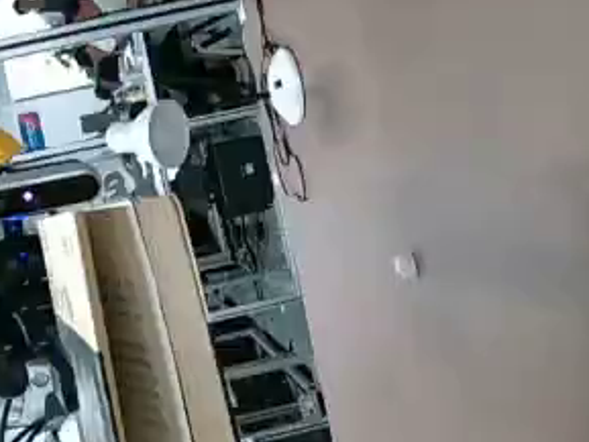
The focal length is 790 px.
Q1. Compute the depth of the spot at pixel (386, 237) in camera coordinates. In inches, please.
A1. Depth: 45 in.

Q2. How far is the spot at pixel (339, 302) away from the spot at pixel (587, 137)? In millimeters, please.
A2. The distance is about 854 mm.

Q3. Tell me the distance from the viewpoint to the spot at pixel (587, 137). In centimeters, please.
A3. It's roughly 64 cm from the lens.

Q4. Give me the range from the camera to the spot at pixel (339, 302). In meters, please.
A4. Its depth is about 1.46 m.

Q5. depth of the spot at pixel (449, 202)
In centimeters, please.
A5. The camera is 91 cm from the spot at pixel (449, 202).

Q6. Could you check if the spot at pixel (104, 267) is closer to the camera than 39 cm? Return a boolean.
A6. true

